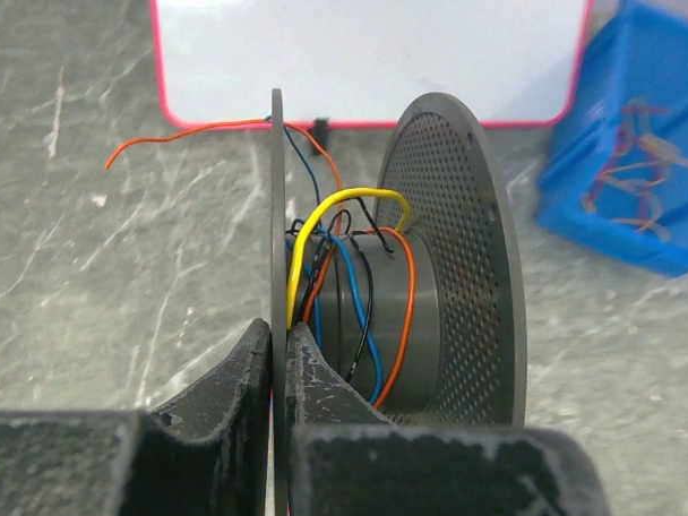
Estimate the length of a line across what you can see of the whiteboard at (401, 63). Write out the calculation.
Real size ≈ 41.9 cm
Endpoints: (156, 63), (578, 63)
Size in pixels = 578 − 156 = 422 px
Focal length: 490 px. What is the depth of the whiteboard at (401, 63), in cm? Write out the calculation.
Distance from the camera = focal length × real size / size in pixels = 490 × 41.9 / 422 = 48.7 cm
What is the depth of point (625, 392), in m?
0.468
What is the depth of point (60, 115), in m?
0.475
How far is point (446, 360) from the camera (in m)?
0.174
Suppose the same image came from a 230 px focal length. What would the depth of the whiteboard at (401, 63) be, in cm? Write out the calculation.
Distance from the camera = focal length × real size / size in pixels = 230 × 41.9 / 422 = 22.8 cm
